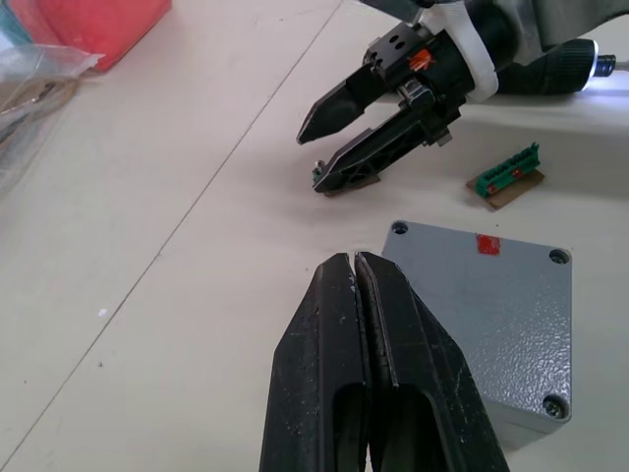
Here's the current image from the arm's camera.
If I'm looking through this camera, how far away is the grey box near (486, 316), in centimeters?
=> about 15 cm
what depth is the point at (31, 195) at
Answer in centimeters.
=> about 36 cm
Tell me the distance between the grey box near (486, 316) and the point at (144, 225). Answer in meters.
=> about 0.26 m
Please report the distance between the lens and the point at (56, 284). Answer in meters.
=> about 0.29 m
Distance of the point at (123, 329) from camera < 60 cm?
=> yes
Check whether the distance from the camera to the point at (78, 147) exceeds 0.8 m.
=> no
